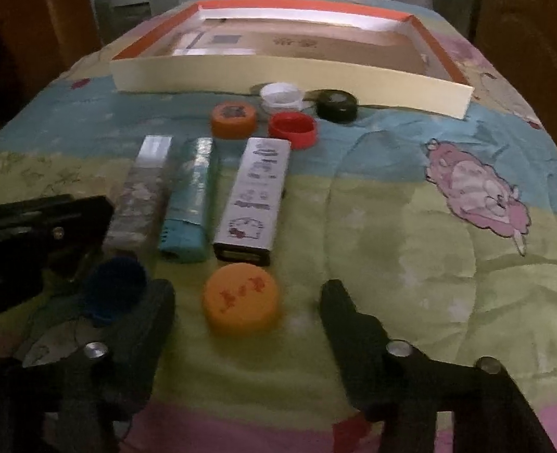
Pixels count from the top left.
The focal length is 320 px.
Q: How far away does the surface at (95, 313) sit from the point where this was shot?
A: Around 0.114 m.
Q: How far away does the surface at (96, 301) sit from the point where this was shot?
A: Around 0.117 m.
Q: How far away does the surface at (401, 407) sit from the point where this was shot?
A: Around 0.057 m.
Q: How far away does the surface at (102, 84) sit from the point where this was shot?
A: Around 0.259 m.
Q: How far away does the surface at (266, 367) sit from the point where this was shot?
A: Around 0.112 m.
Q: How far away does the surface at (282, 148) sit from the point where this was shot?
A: Around 0.175 m.
